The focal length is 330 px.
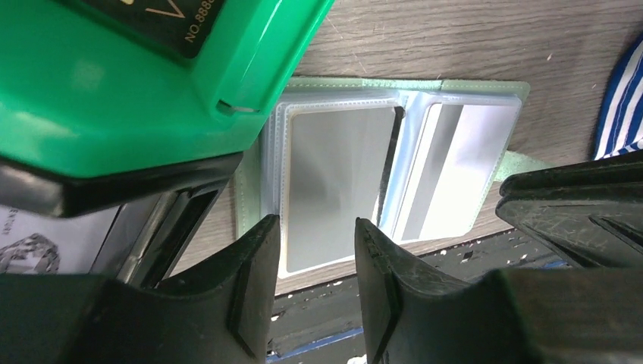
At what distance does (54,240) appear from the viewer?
0.133 meters

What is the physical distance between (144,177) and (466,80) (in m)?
0.154

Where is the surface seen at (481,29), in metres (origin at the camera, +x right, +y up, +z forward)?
(0.076, 0.073, 0.153)

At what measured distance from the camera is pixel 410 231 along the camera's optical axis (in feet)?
0.639

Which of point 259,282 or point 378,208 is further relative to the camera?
point 378,208

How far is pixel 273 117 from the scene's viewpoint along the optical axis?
0.125 m

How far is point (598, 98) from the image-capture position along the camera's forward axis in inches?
8.02

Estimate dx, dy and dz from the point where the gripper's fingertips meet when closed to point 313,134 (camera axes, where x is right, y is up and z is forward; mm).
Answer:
(-1, 38, -15)

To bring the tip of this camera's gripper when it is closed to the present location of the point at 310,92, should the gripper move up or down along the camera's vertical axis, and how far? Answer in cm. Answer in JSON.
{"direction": "up", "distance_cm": 5.5}

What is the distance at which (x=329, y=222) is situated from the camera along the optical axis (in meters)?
0.162

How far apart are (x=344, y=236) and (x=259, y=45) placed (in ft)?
0.361

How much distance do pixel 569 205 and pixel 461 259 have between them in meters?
0.125

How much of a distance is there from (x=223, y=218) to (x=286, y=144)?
0.056m

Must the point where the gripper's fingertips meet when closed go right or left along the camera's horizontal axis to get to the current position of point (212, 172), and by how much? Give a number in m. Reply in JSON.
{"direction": "left", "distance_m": 0.031}

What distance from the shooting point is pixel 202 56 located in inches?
4.08

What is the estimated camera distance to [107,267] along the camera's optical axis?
5.10 inches

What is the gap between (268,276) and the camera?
114 millimetres

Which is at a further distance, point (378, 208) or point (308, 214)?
point (378, 208)

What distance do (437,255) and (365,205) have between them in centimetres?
9.9

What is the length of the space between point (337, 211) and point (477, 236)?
0.442 ft

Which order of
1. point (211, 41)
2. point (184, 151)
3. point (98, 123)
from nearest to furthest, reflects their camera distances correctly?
point (98, 123), point (184, 151), point (211, 41)

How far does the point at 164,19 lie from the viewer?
0.328 ft

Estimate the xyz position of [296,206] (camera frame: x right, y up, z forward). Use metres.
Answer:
(-0.011, -0.010, 0.149)

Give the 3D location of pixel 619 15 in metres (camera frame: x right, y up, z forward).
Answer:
(0.160, 0.091, 0.175)

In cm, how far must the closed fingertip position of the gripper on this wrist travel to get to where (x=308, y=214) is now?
0.7

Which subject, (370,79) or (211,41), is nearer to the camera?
(211,41)

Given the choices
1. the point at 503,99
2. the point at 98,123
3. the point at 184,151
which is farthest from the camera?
the point at 503,99
